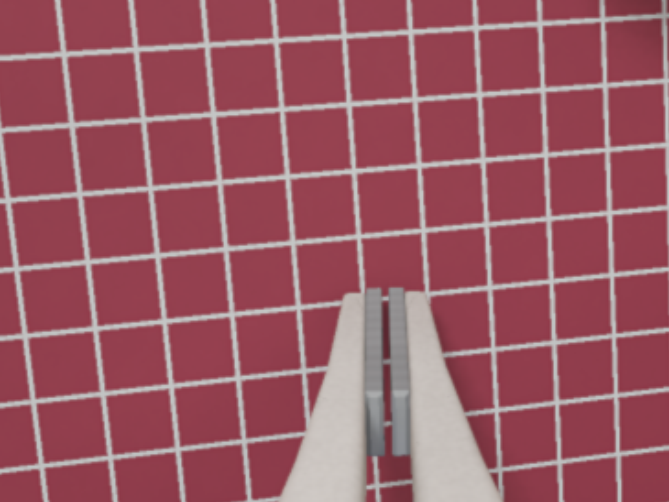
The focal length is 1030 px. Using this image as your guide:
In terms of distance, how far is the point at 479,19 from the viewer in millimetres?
127

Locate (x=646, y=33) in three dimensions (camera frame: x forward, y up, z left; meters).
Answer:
(0.130, 0.028, -0.040)

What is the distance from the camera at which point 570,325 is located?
13.5 cm

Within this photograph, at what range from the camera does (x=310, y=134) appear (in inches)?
5.02

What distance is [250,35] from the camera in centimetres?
12.5

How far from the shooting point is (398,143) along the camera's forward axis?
129mm

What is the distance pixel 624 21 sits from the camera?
0.425 feet

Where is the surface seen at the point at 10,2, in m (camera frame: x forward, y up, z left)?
(0.121, 0.029, 0.038)

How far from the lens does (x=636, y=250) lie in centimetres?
13.5

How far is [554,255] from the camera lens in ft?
0.438

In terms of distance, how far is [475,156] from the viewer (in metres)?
0.130
